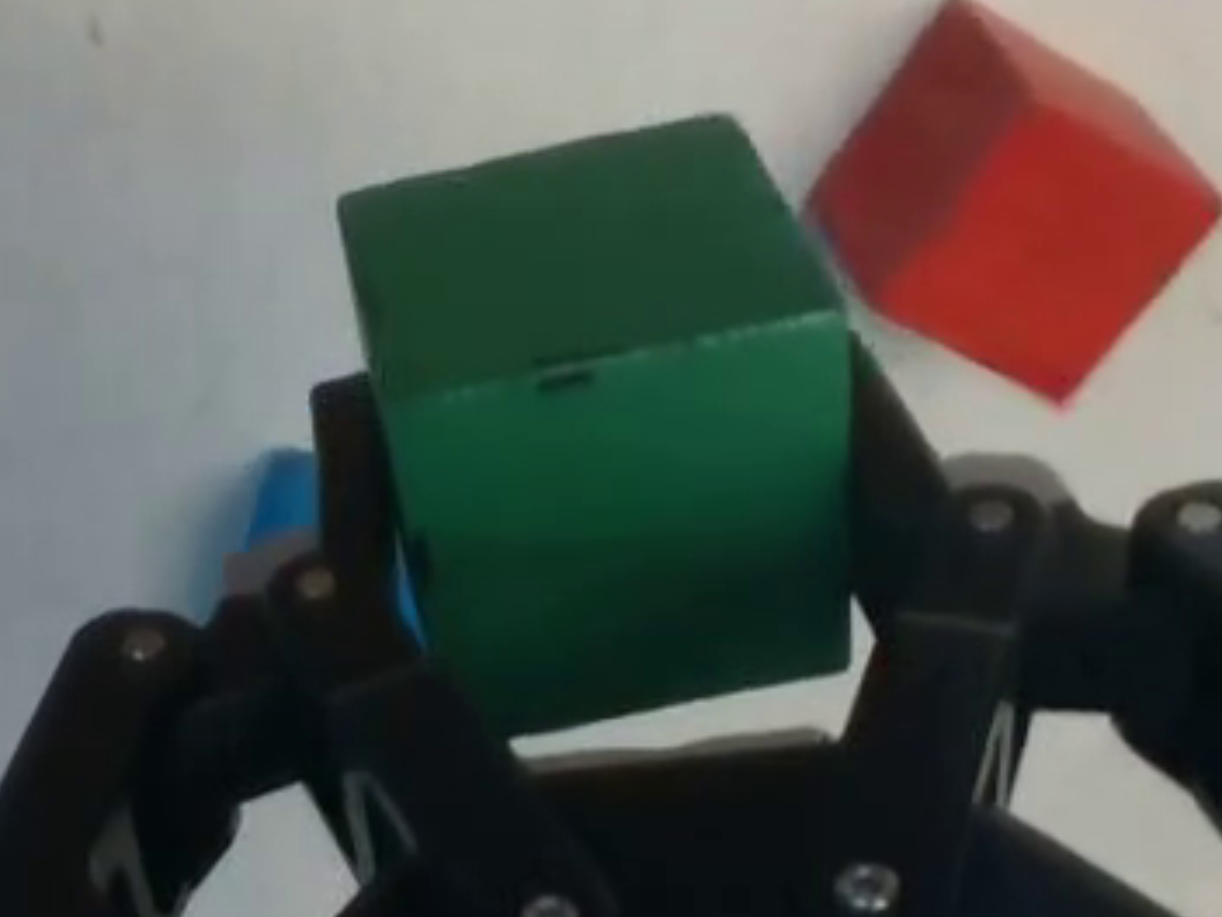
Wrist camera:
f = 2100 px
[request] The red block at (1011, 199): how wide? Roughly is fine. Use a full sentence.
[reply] The red block at (1011, 199) is roughly 7 centimeters across.
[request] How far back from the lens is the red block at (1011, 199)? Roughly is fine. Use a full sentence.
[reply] The range from the camera to the red block at (1011, 199) is 39 centimeters.
